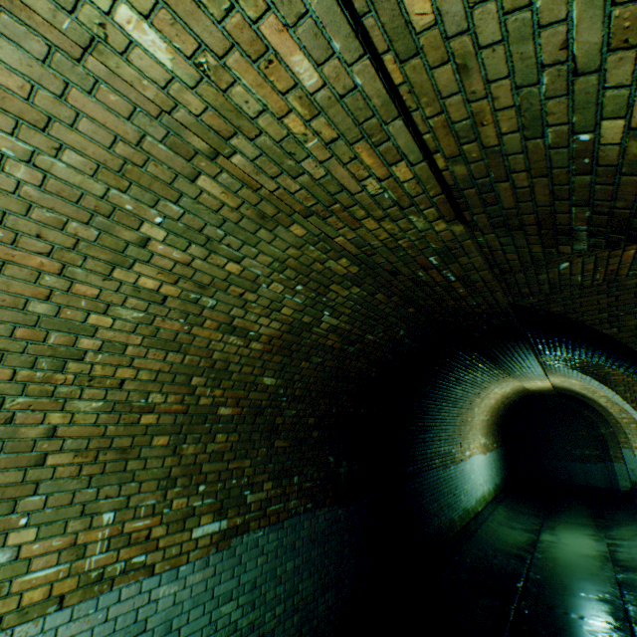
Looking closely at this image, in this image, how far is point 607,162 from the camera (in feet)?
4.91

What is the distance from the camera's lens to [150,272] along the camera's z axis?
217cm

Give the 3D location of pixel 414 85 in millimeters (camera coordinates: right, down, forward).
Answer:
(416, -1011, 1380)

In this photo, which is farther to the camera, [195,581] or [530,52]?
[195,581]

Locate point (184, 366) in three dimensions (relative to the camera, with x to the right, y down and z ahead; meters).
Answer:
(-1.16, 0.42, 2.75)

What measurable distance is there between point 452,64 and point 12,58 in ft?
5.59

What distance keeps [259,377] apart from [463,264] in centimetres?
228

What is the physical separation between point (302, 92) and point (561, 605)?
9651 millimetres

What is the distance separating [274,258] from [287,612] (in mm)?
3994

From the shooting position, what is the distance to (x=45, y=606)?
2096 mm

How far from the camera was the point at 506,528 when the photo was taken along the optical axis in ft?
33.7

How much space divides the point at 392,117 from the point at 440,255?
1.39 metres

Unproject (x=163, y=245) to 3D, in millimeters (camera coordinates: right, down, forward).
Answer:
(-1012, -478, 2082)

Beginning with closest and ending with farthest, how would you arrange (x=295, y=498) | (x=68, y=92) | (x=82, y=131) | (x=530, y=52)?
(x=530, y=52) → (x=68, y=92) → (x=82, y=131) → (x=295, y=498)

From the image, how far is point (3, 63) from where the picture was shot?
122 centimetres

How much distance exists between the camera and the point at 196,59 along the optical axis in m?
1.18

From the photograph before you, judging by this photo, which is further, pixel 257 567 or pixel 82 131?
pixel 257 567

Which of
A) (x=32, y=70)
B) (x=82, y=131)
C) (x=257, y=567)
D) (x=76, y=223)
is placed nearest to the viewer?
(x=32, y=70)

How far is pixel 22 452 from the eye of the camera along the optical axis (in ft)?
6.79

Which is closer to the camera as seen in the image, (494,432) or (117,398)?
(117,398)

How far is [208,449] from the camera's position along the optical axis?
3.13 m

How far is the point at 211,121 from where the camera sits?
143 centimetres

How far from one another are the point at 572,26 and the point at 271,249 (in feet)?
6.22
